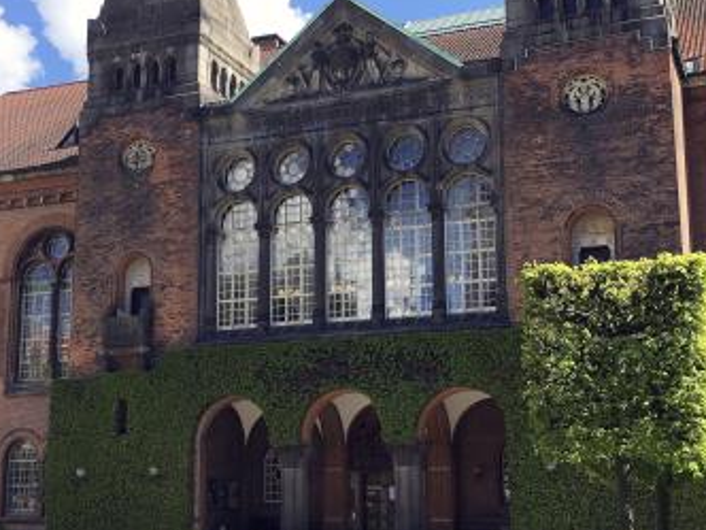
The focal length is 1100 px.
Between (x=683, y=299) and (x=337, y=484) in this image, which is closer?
(x=683, y=299)

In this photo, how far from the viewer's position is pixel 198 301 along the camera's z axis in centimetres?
3107

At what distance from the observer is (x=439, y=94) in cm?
2977

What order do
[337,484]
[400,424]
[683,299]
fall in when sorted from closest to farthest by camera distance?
[683,299] → [400,424] → [337,484]

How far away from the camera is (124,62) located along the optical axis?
34.0 metres

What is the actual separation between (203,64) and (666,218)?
574 inches

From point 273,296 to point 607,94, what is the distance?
1038 cm

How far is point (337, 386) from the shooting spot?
28.4 metres

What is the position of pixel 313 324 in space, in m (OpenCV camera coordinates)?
(-1.07, 1.62, 29.95)

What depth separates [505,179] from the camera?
2852cm

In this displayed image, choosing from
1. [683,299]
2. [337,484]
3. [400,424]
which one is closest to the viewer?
[683,299]

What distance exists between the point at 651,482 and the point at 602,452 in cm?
222

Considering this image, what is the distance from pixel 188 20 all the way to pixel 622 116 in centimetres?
1354

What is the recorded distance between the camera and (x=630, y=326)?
20.3 metres

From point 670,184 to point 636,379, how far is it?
859cm

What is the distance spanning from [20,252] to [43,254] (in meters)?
0.81

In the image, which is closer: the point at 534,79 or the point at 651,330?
the point at 651,330

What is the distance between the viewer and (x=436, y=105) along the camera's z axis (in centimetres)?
2976

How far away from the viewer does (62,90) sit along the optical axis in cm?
4428

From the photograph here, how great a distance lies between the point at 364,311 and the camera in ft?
97.4

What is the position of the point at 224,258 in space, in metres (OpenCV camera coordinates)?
(-3.68, -0.18, 31.47)

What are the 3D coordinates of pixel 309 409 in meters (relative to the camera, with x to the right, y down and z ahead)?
(-1.14, 3.77, 28.62)

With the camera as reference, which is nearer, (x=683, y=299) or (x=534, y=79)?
(x=683, y=299)
